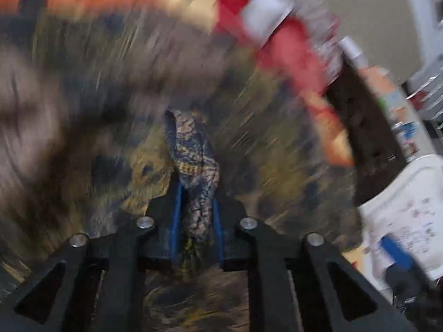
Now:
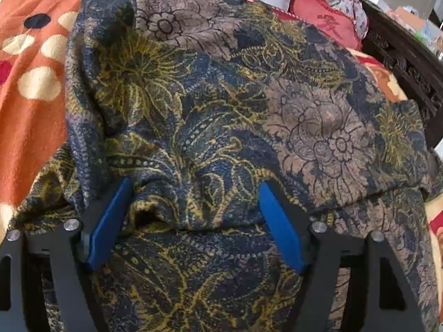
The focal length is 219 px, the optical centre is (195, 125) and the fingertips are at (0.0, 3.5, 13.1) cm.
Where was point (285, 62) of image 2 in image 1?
[252, 113]
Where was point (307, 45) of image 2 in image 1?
[276, 100]
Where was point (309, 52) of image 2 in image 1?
[275, 108]
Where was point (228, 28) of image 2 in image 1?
[216, 69]
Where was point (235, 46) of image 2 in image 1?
[215, 87]
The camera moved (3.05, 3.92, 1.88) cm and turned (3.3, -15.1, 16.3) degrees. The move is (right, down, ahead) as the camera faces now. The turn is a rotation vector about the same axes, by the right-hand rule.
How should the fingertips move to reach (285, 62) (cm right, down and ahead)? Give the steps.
In image 1: (252, 113)
Lens distortion: too large to triangulate
Depth by eye ≈ 21.0 cm
Right of the camera ≈ 9.5 cm
Down from the camera ≈ -6.6 cm
From the fingertips = (right, down, depth) - fingertips = (9.5, -6.6, 21.0) - (0.0, 3.5, 13.1) = (9.5, -10.1, 7.9) cm
Between the fingers? no
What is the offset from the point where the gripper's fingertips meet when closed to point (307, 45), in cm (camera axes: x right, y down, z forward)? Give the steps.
In image 1: (276, 100)
Lens distortion: too large to triangulate
Depth by eye ≈ 22.6 cm
Right of the camera ≈ 13.5 cm
Down from the camera ≈ -9.6 cm
From the fingertips = (right, down, depth) - fingertips = (13.5, -9.6, 22.6) - (0.0, 3.5, 13.1) = (13.5, -13.1, 9.5) cm
Between the fingers? no
